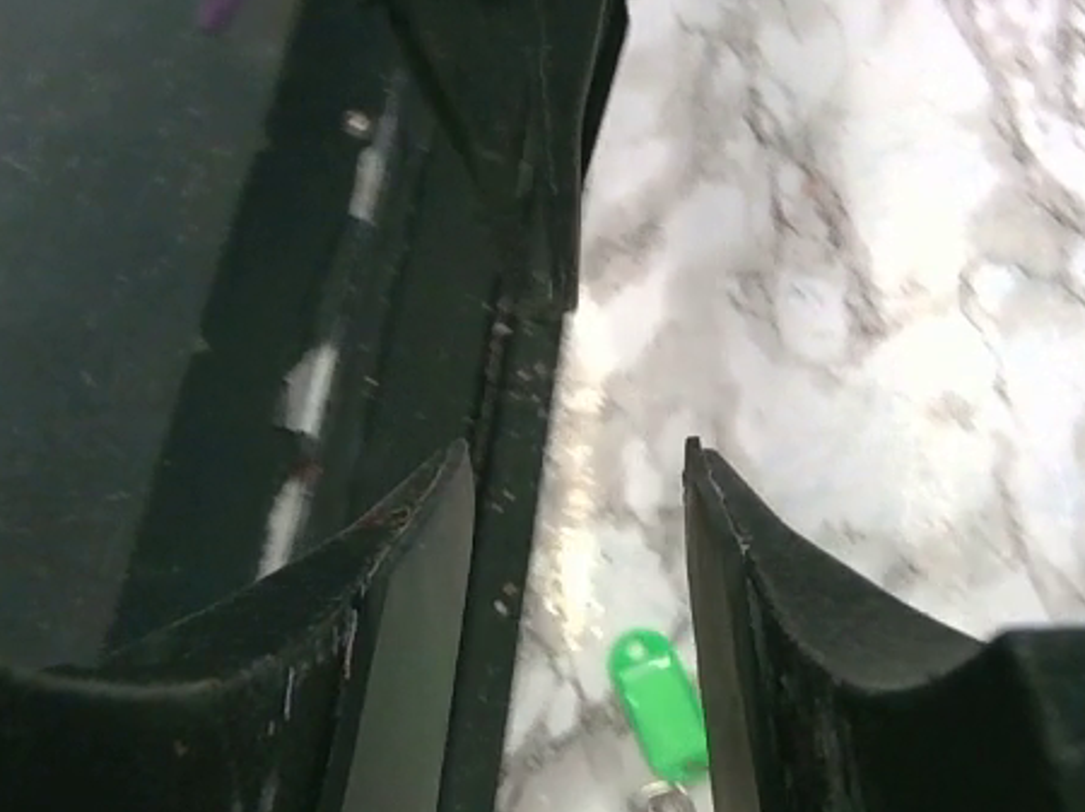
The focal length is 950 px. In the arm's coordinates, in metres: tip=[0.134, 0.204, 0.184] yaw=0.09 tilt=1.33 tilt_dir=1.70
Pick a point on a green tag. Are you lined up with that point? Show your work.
Green tag: pixel (649, 678)
Where the gripper would land, going straight down: (681, 643)
Error right in the image ≈ -0.010 m
Error up in the image ≈ -0.011 m
Image right, in the arm's axes = (cos(yaw), sin(yaw)) = (cos(0.09), sin(0.09)) = (0.996, 0.090)
Image up, in the arm's axes = (-sin(yaw), cos(yaw)) = (-0.090, 0.996)
Move = error right × image right + error up × image up = -0.010 × (0.996, 0.090) + (-0.011) × (-0.090, 0.996) = (-0.009, -0.012) m
Goal = tip + move = (0.134, 0.204) + (-0.009, -0.012) = (0.125, 0.192) m
Distance to move = √((-0.009)² + (-0.012)²) = 0.015 m
Lined up (within 0.02 m)? 0.015 < 0.02, so yes
